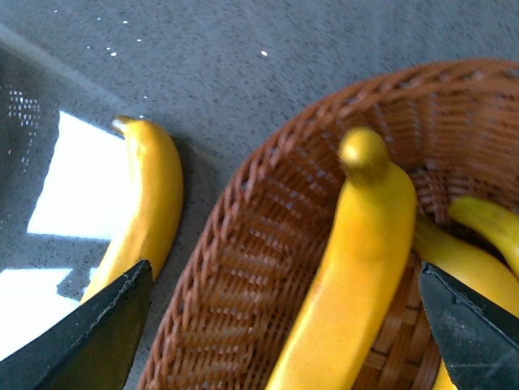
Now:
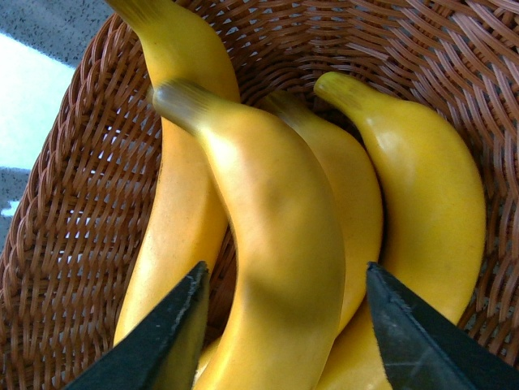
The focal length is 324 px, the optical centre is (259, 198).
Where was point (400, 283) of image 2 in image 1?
on the gripper
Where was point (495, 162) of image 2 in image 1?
out of view
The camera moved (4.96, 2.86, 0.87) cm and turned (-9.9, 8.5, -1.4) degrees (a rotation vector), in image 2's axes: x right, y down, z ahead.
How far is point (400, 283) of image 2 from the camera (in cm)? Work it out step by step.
Same point in image 1: it moves with the camera, so can't triangulate
Depth by eye ≈ 8.4 cm
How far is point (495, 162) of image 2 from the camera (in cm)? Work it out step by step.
Same point in image 1: out of view, so can't triangulate
Depth by eye ≈ 13.4 cm
